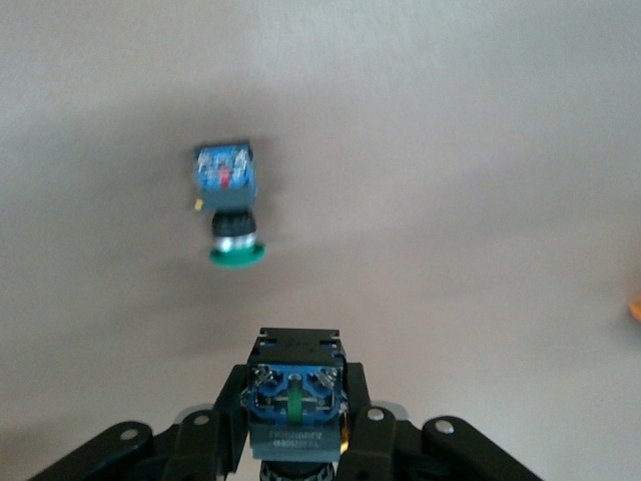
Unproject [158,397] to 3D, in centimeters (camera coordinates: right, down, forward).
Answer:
(-14.2, 13.4, 33.3)

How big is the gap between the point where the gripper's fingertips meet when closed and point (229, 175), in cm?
13.1

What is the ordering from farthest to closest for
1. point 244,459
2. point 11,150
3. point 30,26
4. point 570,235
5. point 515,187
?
1. point 244,459
2. point 570,235
3. point 515,187
4. point 11,150
5. point 30,26

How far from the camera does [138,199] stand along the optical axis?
264 mm

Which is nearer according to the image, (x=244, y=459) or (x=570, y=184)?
(x=570, y=184)

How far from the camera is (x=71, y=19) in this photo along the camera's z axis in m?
0.218

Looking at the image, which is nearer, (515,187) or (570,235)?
(515,187)

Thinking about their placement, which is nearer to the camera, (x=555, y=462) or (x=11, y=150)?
(x=11, y=150)

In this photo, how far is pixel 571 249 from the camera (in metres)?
0.314

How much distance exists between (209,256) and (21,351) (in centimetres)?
18.1

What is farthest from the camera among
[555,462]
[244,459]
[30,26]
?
[555,462]

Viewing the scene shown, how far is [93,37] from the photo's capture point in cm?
22.3

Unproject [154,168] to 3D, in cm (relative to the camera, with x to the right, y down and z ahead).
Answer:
(-11.2, -4.9, 25.6)

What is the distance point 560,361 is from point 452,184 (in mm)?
219

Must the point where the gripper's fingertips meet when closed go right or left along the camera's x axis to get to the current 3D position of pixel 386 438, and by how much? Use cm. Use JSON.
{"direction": "right", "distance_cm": 2.8}

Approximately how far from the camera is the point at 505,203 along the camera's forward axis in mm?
291

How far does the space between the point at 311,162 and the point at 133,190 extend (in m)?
0.122

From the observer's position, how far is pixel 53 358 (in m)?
0.307

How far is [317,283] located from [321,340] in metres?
0.155

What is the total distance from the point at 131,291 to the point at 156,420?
0.438 feet

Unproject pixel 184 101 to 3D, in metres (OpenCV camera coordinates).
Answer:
(-0.086, -0.088, 0.242)

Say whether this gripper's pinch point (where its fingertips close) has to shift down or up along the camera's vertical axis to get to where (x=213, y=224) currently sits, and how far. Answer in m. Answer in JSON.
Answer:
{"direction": "up", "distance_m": 0.071}

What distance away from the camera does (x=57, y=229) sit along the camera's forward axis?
0.874 feet

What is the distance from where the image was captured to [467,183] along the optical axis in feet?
0.924

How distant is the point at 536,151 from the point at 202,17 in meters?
0.239

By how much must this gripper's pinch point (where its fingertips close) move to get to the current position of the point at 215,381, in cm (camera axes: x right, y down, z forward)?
(-8.1, 6.0, 16.9)

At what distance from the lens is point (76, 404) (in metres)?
0.328
